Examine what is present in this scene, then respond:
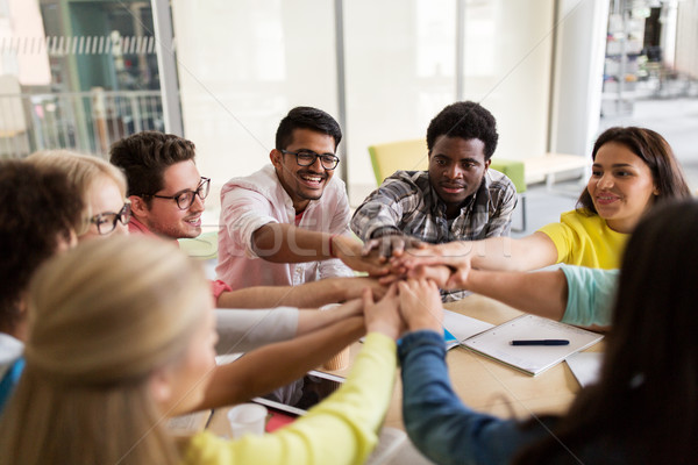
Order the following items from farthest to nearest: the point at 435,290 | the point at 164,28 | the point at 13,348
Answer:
the point at 164,28 > the point at 435,290 > the point at 13,348

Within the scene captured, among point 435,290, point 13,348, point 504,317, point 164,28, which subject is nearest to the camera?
point 13,348

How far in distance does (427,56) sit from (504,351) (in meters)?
4.15

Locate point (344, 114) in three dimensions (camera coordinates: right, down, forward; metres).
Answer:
(-0.04, -1.06, 4.70)

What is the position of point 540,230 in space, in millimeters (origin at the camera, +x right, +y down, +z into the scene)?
(644, -6, 1763)

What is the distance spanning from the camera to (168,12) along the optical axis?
13.4 feet

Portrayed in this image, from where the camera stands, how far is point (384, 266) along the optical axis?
1356 millimetres

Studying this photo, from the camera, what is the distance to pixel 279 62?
448 cm

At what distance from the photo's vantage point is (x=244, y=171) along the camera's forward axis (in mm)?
4641

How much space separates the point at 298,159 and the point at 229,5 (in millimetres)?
2926

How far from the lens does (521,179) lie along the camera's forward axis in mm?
4230

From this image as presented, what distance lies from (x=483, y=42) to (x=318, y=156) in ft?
13.3

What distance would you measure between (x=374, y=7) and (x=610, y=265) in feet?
11.8

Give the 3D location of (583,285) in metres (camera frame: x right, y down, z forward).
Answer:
(0.53, 0.12, 1.17)

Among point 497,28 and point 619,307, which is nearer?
point 619,307

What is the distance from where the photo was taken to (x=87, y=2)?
4.11 m

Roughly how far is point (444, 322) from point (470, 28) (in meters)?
4.40

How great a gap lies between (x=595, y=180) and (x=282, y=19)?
342cm

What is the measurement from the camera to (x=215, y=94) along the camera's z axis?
174 inches

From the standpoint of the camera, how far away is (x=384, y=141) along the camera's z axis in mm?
4957

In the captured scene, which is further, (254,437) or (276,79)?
(276,79)

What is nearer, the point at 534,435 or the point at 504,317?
the point at 534,435

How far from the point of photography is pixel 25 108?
4312 mm
